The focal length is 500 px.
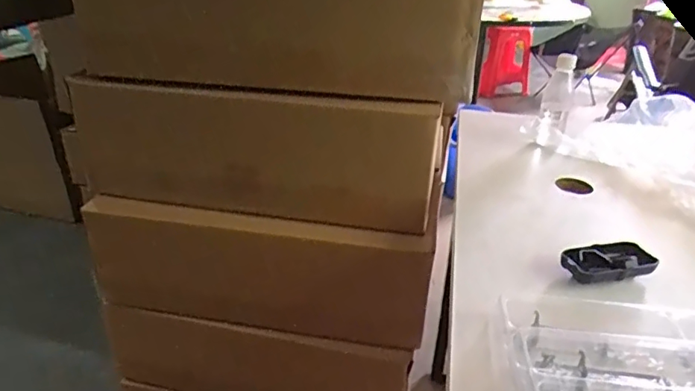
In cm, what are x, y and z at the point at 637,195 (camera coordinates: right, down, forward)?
(45.8, 0.1, 78.8)

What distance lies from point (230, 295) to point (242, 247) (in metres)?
0.14

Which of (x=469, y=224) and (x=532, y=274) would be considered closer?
(x=532, y=274)

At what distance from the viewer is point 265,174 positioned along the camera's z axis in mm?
880

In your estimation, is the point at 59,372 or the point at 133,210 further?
the point at 59,372

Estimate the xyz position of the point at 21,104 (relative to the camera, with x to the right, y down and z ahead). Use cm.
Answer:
(-109.0, -30.3, 167.4)

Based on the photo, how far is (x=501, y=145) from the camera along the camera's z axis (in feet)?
3.13

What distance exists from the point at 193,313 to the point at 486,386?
70.4 centimetres

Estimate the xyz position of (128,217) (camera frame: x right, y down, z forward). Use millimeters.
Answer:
(-385, 39, 879)

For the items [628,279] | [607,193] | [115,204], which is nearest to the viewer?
[628,279]

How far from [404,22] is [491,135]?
0.32 meters

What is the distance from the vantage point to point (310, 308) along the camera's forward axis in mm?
957

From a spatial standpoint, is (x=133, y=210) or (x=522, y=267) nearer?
(x=522, y=267)

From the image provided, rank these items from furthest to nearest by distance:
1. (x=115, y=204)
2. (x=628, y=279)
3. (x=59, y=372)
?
(x=59, y=372) > (x=115, y=204) > (x=628, y=279)

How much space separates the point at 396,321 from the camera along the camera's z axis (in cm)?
91.4

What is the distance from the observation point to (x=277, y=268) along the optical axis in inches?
36.56

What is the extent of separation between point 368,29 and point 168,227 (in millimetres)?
486

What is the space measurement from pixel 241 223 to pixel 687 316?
65.4 centimetres

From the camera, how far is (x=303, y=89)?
803 millimetres

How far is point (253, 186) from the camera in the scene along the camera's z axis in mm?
910

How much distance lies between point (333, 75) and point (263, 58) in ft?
0.60

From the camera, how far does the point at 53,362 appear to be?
1371 millimetres

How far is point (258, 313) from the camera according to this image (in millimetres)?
982
